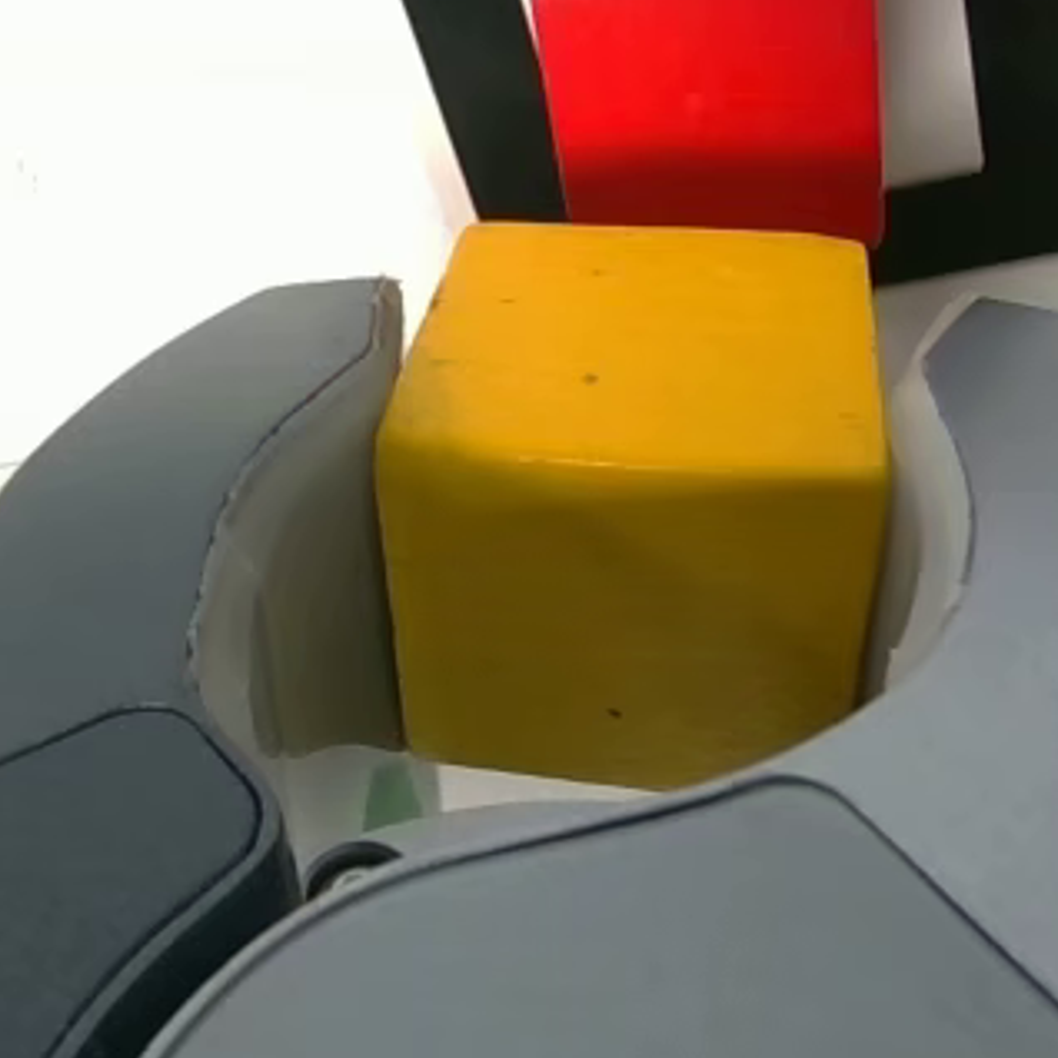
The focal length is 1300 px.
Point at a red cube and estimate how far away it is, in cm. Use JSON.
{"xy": [703, 14], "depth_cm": 15.5}
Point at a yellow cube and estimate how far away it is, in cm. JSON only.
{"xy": [637, 587], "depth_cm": 10.4}
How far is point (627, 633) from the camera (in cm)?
10.7
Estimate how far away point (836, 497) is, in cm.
9.6
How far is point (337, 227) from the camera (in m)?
0.23
